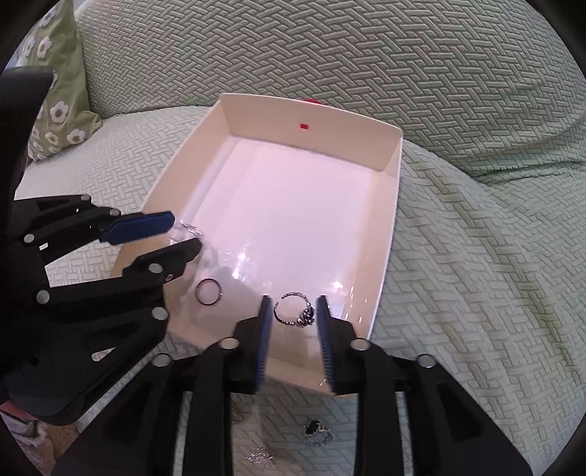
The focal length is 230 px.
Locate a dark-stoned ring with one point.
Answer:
(316, 432)

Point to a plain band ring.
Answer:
[210,290]

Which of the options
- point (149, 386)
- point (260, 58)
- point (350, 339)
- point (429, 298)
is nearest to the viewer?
point (149, 386)

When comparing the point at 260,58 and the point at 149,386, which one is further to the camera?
the point at 260,58

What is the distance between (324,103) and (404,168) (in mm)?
110

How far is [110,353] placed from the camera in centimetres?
5.6

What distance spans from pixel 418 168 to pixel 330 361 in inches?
8.04

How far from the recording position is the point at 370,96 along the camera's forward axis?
18.3 cm

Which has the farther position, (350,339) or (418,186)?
(418,186)

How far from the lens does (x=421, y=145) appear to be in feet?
0.673

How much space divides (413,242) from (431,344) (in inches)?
3.37

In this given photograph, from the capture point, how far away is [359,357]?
0.072 m

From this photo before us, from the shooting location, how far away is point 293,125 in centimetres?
17.8

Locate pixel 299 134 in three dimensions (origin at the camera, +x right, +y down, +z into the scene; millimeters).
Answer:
(9, -100, 185)

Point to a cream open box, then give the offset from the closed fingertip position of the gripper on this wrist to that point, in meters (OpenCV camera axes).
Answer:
(387,233), offset (0.061, -0.044, 0.005)

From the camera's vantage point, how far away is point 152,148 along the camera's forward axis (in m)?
0.227

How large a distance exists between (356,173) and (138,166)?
24.9cm

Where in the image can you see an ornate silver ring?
(296, 309)

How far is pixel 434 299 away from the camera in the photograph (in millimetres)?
150

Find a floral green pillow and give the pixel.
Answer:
(61,84)

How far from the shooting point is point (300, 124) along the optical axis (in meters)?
0.175

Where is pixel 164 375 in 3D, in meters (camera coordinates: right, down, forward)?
(-0.042, 0.044, 0.058)
